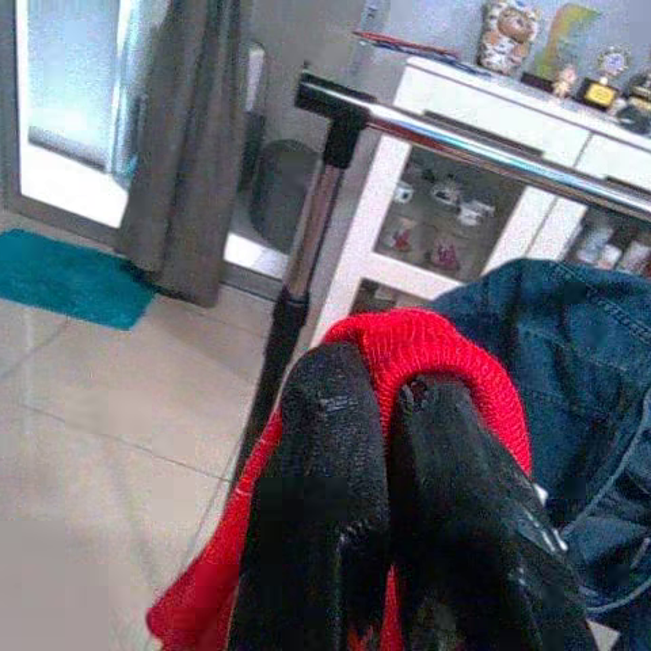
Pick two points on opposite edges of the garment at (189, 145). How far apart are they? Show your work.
Real size ≈ 23.3 cm
Edges: (141, 137), (240, 155)
Apparent size = √((240 - 141)² + (155 - 137)²) = 101 px
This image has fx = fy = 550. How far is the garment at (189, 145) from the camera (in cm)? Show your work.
Depth = focal length × real size / apparent size = 550 × 23.3 / 101 = 126.9 cm
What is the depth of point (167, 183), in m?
1.322
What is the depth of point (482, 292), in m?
0.602
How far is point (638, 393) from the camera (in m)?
0.447
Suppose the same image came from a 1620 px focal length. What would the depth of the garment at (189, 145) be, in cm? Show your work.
Depth = focal length × real size / apparent size = 1620 × 23.3 / 101 = 373.7 cm
